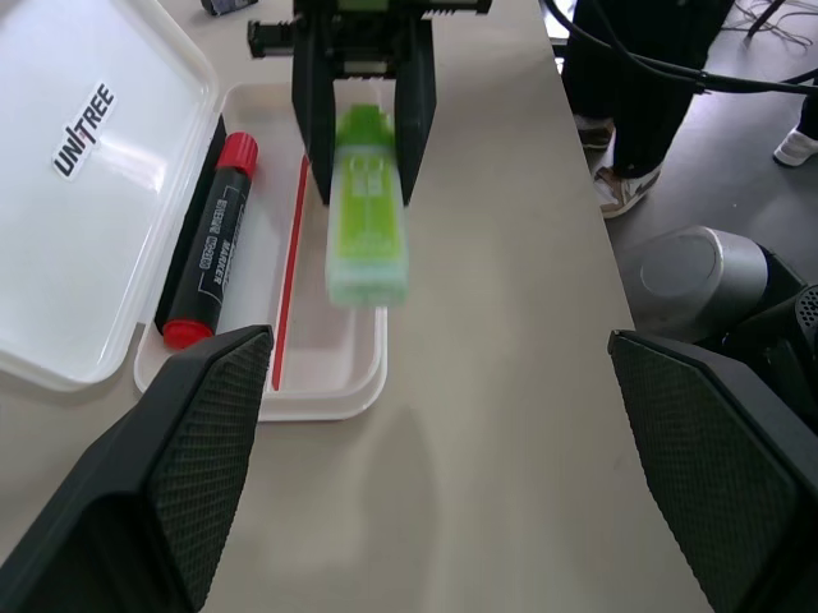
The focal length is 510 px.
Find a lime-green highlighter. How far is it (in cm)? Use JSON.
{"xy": [367, 262], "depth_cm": 13.8}
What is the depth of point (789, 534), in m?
0.058
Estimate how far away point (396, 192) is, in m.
0.157
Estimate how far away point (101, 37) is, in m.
0.205
